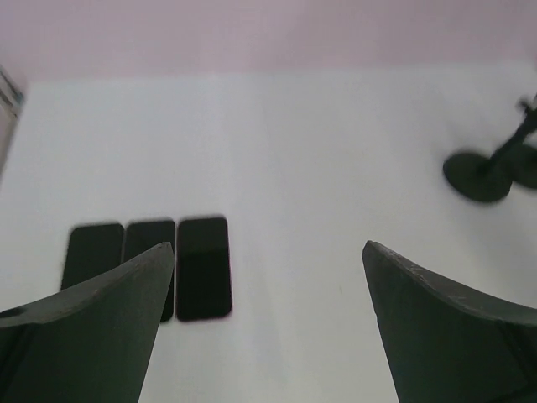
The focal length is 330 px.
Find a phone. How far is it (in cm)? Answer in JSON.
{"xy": [204, 272], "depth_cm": 44.9}
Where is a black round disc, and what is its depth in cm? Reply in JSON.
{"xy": [480, 186], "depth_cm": 55.1}
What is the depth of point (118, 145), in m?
0.555
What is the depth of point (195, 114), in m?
0.608
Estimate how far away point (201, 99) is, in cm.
63.1
